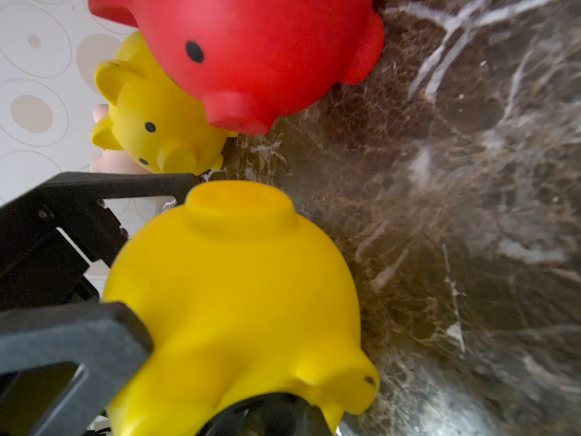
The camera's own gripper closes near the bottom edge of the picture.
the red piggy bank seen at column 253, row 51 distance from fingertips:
0.120 m.
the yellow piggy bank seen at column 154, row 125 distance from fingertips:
0.209 m.
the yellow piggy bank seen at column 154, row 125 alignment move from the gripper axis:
Left by 0.097 m and up by 0.070 m.
